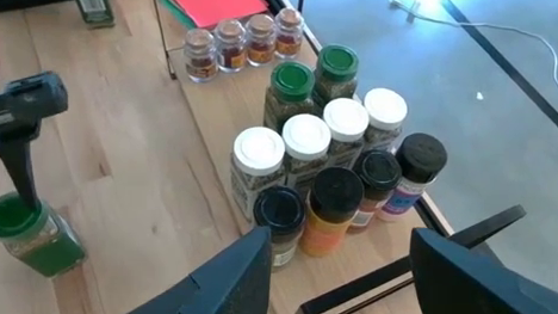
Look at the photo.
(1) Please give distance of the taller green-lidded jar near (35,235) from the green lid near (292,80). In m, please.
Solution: Just about 0.272 metres.
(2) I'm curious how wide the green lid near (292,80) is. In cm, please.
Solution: 4.3 centimetres
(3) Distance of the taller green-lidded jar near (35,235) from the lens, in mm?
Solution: That's 333 millimetres.
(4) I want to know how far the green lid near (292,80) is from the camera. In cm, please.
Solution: Maybe 38.6 centimetres.
